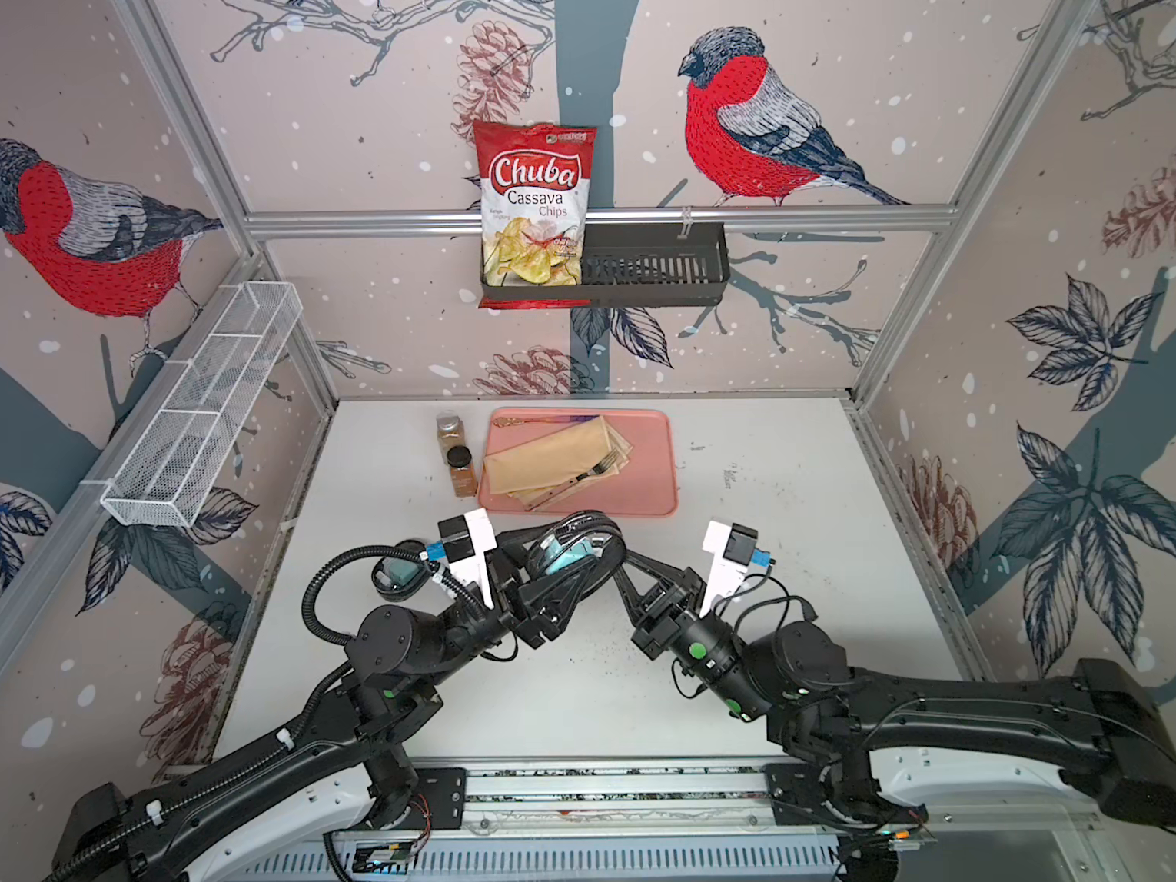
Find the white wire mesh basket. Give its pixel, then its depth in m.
(213, 391), 0.814 m
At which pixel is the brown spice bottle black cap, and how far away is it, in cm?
(463, 472), 101.0 cm
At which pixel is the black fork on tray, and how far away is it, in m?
(605, 463), 1.096 m
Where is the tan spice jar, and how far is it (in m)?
(451, 433), 1.056 m
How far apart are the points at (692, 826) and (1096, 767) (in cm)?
46.0
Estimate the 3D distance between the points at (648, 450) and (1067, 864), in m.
0.810
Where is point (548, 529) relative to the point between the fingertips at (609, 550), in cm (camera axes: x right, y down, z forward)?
-6.3, -2.0, 0.8
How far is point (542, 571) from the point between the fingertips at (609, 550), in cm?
8.1
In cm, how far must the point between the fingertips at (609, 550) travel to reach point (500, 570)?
11.3
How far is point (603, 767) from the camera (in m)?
0.781
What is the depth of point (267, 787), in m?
0.471
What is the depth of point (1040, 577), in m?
0.802
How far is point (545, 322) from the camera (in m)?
1.135
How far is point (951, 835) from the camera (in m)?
0.726
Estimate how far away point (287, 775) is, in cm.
48.1
